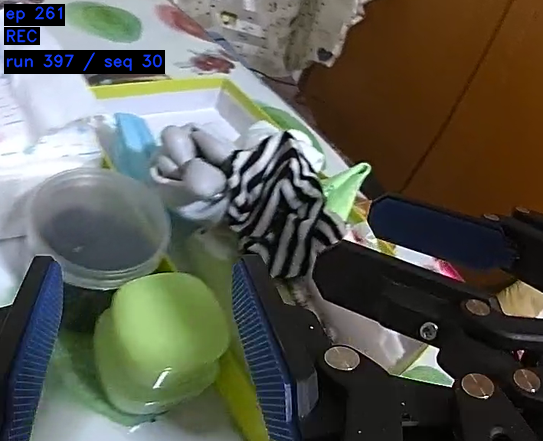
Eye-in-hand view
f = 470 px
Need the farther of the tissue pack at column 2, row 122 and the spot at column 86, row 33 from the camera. the spot at column 86, row 33
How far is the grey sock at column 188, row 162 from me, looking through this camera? 24.4 cm
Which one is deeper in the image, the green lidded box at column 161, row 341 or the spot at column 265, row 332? the green lidded box at column 161, row 341
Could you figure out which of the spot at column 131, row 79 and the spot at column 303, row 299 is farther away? the spot at column 131, row 79
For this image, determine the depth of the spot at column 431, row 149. 104.5 cm
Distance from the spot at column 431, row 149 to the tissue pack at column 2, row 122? 98.5 cm
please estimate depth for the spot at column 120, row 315 18.3 cm
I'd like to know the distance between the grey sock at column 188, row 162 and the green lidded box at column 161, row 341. 10.1 cm
